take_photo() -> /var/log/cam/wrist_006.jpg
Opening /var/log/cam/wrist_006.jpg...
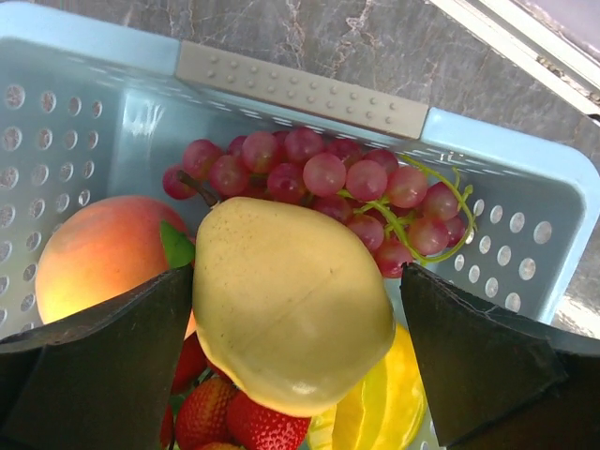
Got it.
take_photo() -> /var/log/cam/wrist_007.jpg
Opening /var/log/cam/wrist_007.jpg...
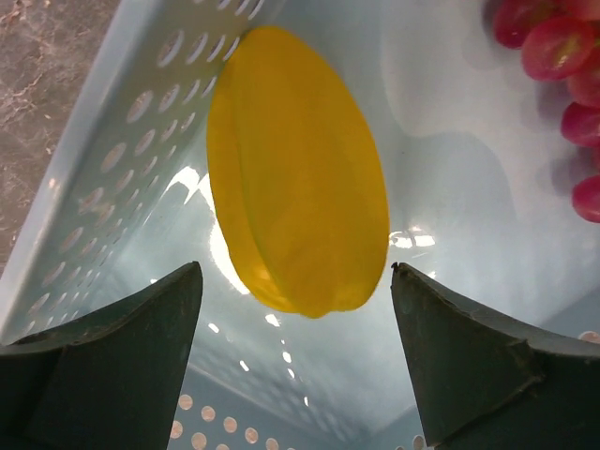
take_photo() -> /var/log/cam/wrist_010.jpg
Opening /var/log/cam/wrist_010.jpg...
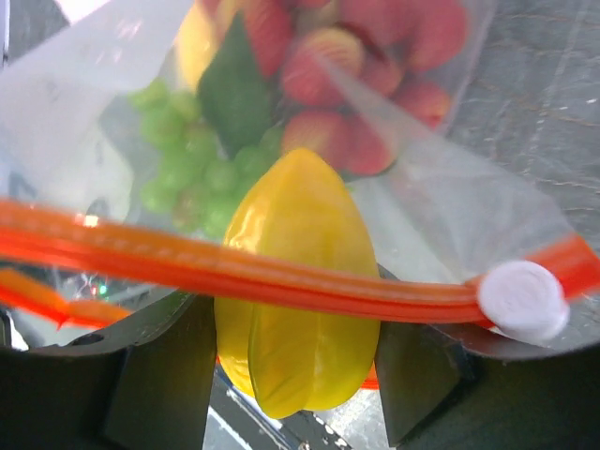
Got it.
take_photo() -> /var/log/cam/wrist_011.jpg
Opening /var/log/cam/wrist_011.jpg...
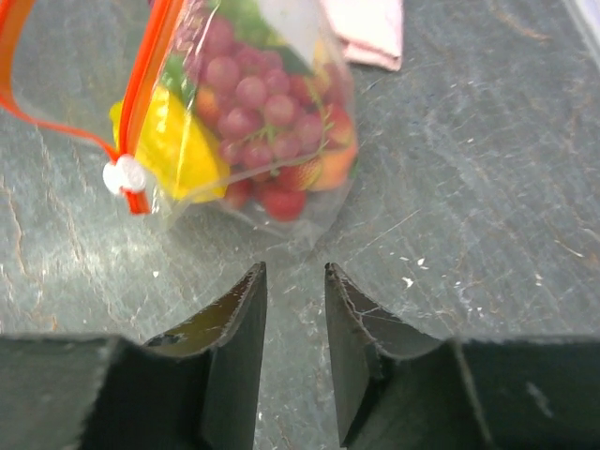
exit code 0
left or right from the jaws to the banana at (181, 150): left
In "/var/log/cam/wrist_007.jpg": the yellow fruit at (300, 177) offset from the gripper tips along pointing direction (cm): 0.6
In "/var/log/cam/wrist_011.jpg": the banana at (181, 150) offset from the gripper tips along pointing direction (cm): 10.1
